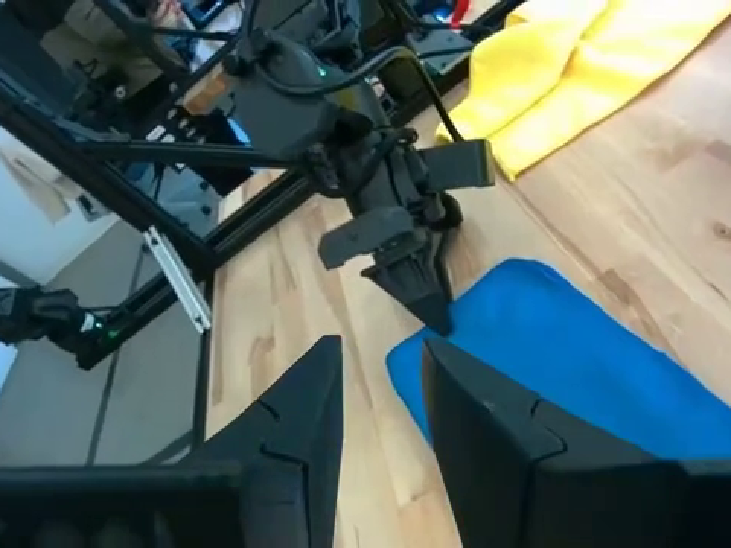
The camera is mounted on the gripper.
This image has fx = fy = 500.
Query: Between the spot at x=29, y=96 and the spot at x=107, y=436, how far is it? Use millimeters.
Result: 2234 mm
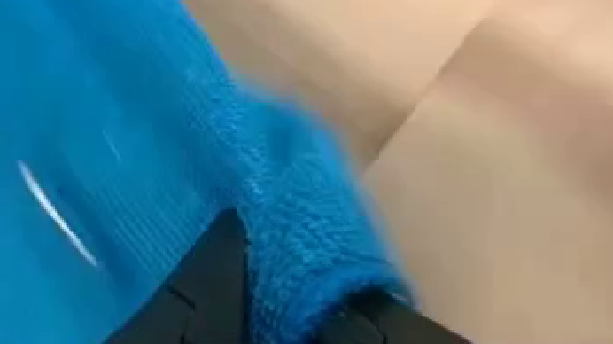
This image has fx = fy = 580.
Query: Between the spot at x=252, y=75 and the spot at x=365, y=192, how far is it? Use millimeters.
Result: 47 mm
